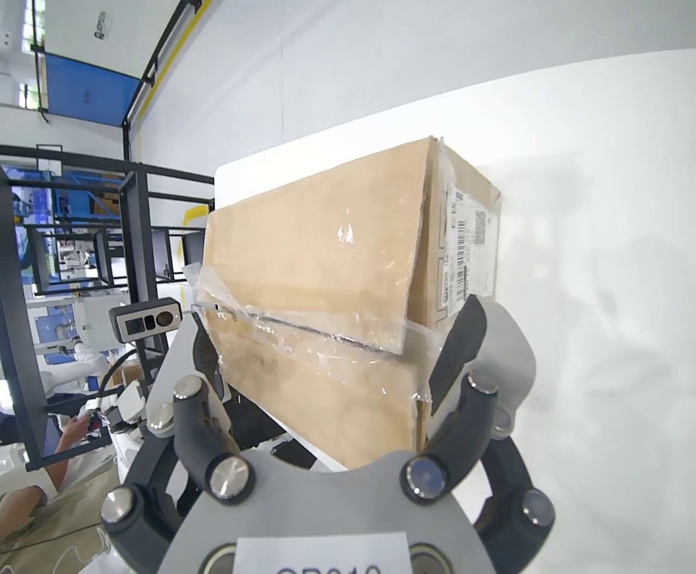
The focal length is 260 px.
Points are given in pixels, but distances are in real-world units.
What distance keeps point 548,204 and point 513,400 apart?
0.767 feet

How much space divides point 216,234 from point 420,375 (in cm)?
30.8

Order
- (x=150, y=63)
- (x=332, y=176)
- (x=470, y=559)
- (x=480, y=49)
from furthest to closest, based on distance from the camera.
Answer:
(x=150, y=63) > (x=480, y=49) > (x=332, y=176) > (x=470, y=559)

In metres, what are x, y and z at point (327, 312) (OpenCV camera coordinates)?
(-0.008, 0.018, 0.200)

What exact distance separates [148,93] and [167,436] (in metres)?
4.256

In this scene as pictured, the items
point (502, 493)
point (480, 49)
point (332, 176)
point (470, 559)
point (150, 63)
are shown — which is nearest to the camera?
point (470, 559)

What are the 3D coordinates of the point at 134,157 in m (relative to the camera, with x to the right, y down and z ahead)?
(-2.661, -1.762, 3.328)

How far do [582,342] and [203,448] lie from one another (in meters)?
0.298

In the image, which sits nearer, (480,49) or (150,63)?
(480,49)

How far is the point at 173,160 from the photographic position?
251.1 cm

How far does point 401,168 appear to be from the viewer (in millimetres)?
148

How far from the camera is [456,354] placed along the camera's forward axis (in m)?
0.091

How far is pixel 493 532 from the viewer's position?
0.202 feet

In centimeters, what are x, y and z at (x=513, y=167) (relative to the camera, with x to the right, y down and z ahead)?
(17.0, -11.9, 24.2)

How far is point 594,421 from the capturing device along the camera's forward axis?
22.3 centimetres

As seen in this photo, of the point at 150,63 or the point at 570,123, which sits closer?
the point at 570,123

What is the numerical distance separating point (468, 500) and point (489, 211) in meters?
0.340

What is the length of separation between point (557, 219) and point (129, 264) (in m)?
1.170

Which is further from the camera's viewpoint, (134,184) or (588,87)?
(134,184)

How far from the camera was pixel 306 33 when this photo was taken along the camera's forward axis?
120.9 cm

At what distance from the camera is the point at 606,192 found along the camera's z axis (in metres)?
0.199

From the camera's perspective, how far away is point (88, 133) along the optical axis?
3.056m

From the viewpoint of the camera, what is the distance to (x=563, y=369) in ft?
0.775
